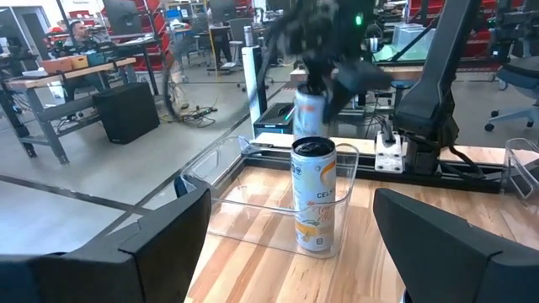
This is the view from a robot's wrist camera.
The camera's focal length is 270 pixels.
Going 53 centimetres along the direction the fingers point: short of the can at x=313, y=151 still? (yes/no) No
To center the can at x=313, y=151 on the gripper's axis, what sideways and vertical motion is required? 4.1 centimetres to the right, then 5.6 centimetres down
